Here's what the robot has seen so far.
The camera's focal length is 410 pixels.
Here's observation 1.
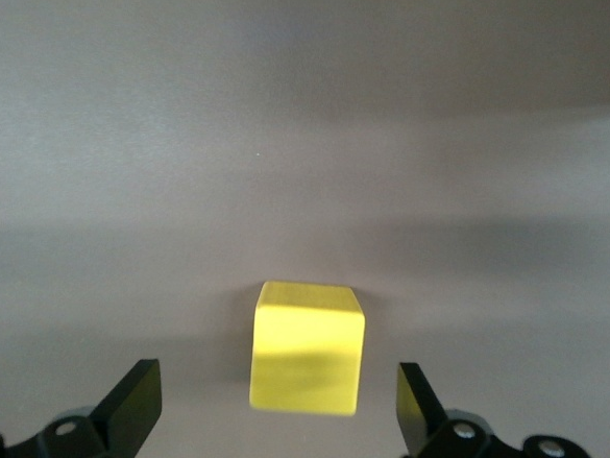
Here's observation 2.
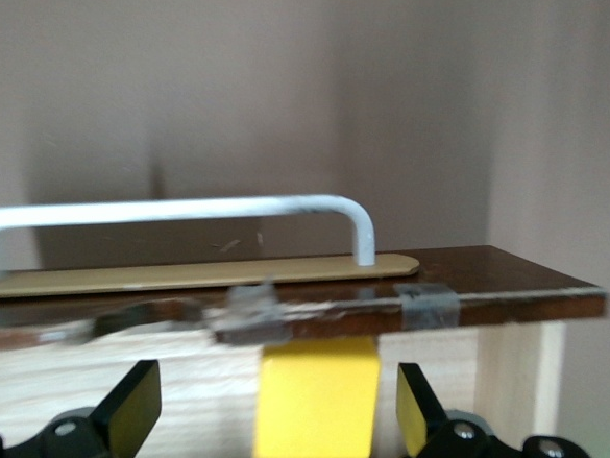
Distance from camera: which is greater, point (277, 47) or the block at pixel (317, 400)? Point (277, 47).
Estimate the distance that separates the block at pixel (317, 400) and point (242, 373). 0.062m.
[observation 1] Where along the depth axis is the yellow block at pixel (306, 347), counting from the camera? 0.182m.
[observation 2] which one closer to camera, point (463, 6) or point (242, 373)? Point (242, 373).
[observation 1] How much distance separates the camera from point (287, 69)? 0.214m.
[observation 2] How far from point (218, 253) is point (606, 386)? 0.386m.
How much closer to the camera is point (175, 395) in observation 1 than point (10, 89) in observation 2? 0.050m.
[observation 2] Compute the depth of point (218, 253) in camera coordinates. 0.322m.
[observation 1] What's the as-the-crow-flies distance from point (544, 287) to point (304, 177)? 0.153m.
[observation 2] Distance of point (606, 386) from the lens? 0.382m.
